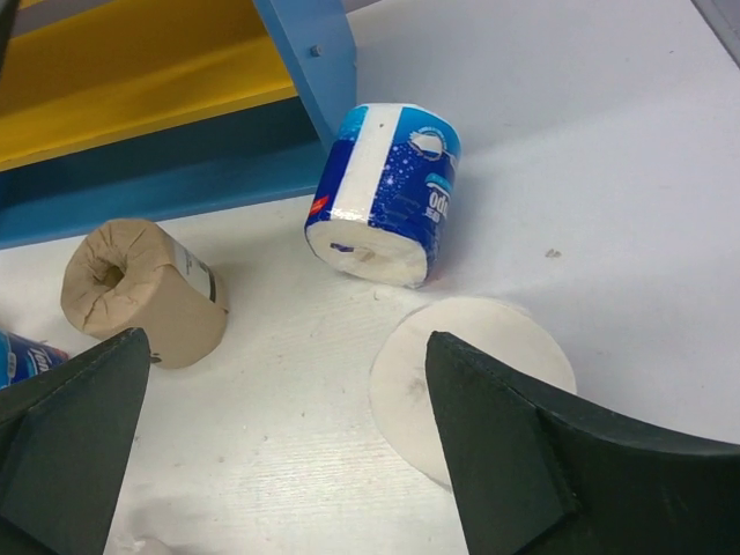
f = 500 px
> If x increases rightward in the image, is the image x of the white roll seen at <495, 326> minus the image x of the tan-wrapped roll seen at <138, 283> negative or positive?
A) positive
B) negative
A
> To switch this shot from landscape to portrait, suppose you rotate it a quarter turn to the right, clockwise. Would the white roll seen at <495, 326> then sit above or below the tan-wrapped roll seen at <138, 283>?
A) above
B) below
B
